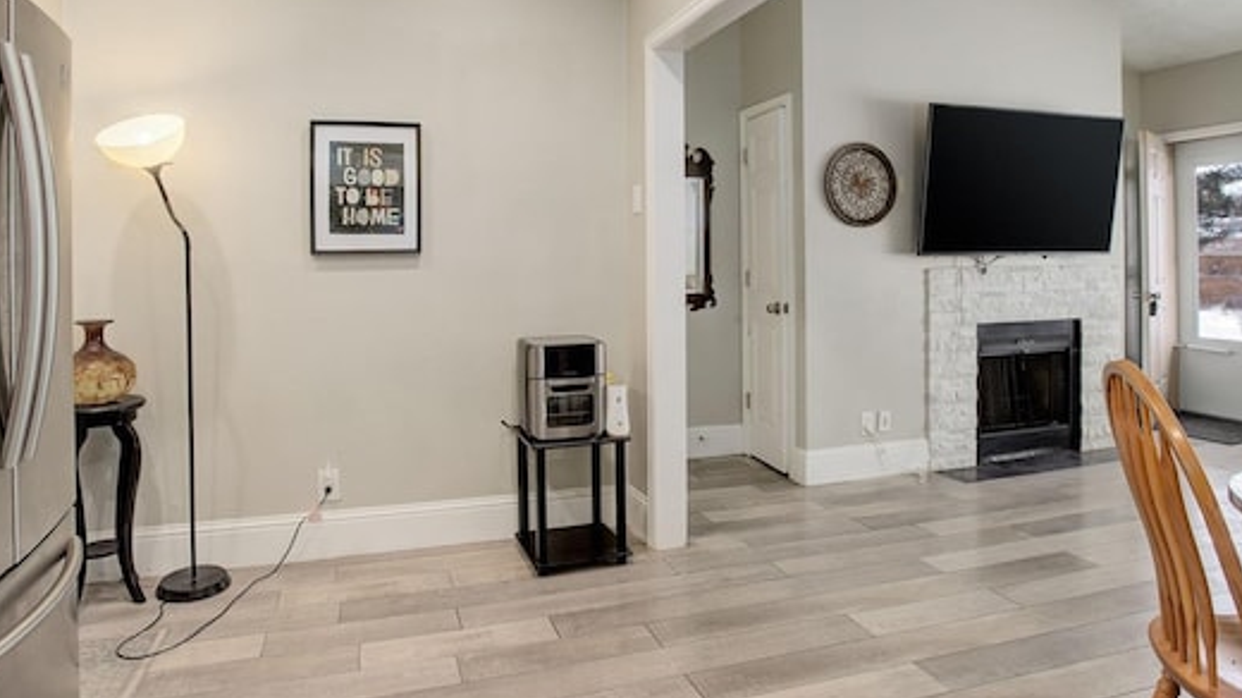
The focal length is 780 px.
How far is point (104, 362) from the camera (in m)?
2.832
